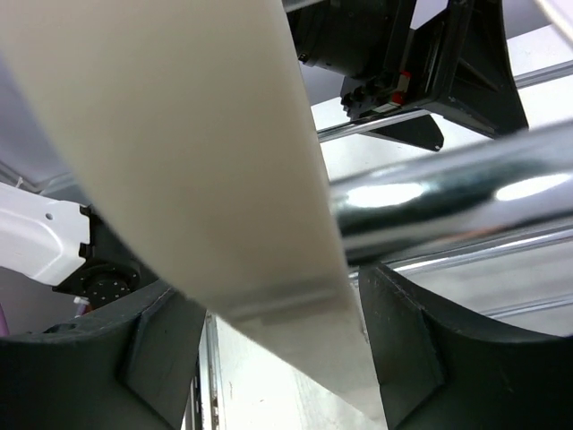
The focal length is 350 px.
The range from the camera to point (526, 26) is 53.6 centimeters.
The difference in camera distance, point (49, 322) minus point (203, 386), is 9.8 centimeters.
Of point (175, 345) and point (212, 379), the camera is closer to point (175, 345).
